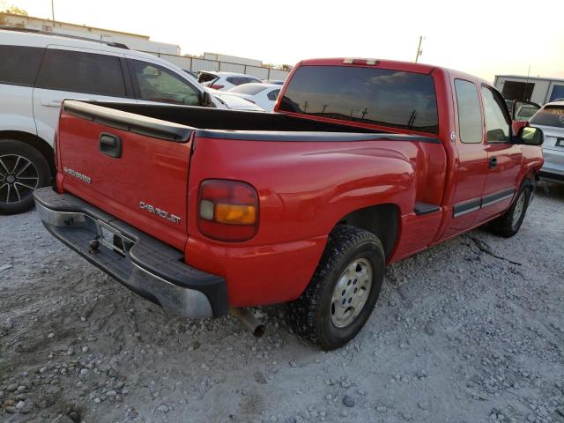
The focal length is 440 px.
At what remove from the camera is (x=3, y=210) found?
4641mm

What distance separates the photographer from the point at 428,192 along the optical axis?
3465mm

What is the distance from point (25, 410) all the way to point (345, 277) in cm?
186

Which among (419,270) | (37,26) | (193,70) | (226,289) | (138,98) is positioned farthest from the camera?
(37,26)

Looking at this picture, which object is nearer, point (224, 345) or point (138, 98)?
point (224, 345)

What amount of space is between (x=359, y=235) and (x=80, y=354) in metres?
1.81

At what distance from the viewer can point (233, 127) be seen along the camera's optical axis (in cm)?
410

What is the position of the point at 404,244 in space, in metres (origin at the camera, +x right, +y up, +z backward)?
(0.91, -0.25, -3.25)

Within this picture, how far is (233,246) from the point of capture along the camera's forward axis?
2094mm

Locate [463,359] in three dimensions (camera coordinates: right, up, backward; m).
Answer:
(1.23, -1.00, -2.94)

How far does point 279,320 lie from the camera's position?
3.16 meters

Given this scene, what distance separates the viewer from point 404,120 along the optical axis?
141 inches

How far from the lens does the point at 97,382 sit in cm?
239

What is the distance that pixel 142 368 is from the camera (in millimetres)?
2531

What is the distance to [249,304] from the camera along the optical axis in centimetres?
228

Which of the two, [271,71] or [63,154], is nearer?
[63,154]

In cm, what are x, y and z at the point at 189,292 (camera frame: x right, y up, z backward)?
(-43, -37, -202)

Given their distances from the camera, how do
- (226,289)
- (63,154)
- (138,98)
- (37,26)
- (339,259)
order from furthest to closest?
1. (37,26)
2. (138,98)
3. (63,154)
4. (339,259)
5. (226,289)

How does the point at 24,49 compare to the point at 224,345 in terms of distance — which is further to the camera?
the point at 24,49

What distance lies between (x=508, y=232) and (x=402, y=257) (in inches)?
114

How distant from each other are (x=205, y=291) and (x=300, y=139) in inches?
36.0

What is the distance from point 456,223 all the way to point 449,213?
0.96 ft

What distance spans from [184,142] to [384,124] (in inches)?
82.3
